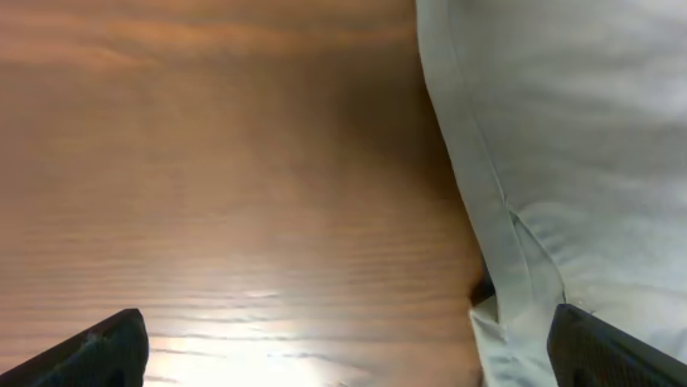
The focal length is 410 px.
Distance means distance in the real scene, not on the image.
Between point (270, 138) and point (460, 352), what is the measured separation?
0.514 ft

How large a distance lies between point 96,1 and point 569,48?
259 millimetres

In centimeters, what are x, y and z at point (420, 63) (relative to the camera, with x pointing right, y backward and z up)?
(4.3, -22.8, 7.3)

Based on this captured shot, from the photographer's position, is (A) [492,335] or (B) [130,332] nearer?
(B) [130,332]

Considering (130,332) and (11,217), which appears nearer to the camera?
(130,332)

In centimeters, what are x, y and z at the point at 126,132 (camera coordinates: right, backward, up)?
(-11.8, -22.2, 3.3)

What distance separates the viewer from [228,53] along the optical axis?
225mm

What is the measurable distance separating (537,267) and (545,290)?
0.040ft

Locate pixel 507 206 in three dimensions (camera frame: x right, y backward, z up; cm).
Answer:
(8.4, -21.0, -0.6)

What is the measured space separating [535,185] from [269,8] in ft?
0.57

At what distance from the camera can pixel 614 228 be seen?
0.681 ft

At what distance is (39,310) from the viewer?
0.711 feet

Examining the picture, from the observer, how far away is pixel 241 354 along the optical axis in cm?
21.9

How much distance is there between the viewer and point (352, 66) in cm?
22.7

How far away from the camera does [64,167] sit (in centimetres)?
22.0

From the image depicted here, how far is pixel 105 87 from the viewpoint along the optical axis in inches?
8.75

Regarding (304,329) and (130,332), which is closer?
(130,332)

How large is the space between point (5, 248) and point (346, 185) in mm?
186

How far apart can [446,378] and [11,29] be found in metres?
0.30

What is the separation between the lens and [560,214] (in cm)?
20.8

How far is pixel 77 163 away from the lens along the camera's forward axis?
220 mm
